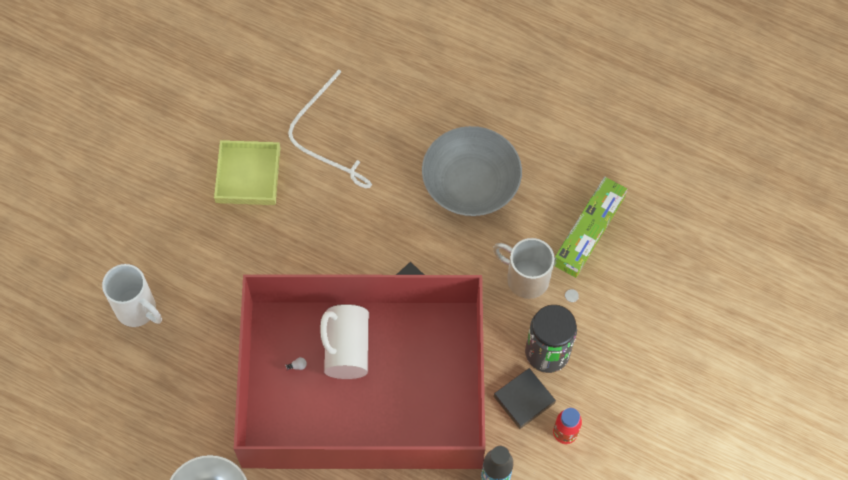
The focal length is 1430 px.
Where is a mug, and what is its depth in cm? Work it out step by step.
Position in the image: (527, 266)
Opposite edges: (519, 242), (542, 293)
Size in the image = √((542 - 519)² + (293 - 242)²) = 56 px
Physical size ≈ 9.7 cm
Depth = focal length · physical size / size in the image = 1430 · 9.7 / 56 = 247.7 cm
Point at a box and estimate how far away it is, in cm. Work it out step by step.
Position in the image: (590, 227)
Opposite edges: (563, 270), (616, 183)
Size in the image = √((616 - 563)² + (270 - 183)²) = 102 px
Physical size ≈ 19.0 cm
Depth = focal length · physical size / size in the image = 1430 · 19.0 / 102 = 266.4 cm
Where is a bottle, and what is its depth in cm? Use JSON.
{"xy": [497, 464], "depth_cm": 224.1}
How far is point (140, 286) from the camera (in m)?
2.492
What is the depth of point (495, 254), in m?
2.505
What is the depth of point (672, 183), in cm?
260.6
